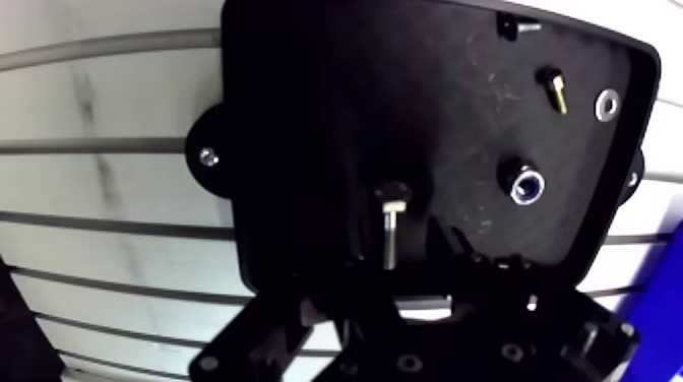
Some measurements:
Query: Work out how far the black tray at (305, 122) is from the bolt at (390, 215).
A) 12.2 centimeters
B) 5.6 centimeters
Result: B
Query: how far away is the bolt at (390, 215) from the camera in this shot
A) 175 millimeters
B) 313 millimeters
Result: A
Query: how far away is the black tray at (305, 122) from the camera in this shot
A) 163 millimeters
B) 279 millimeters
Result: A
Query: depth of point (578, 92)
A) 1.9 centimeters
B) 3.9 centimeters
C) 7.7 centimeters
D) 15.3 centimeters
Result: D
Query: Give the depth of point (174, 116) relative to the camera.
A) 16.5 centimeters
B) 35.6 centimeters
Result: A
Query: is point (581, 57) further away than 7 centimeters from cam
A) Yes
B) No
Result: A
